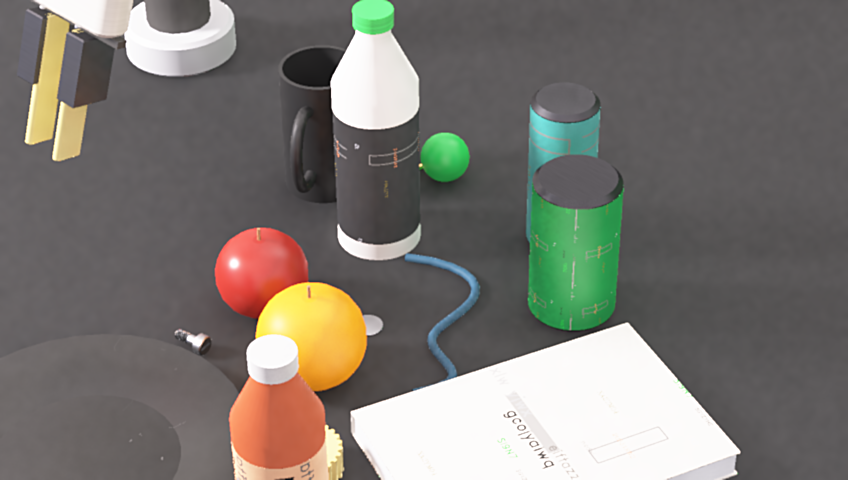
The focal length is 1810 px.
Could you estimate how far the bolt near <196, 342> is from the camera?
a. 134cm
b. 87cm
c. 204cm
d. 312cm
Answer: a.
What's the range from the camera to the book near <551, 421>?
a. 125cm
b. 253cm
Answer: a.
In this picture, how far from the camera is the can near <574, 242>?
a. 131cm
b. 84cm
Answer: a.
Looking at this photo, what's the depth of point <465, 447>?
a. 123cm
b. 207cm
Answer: a.
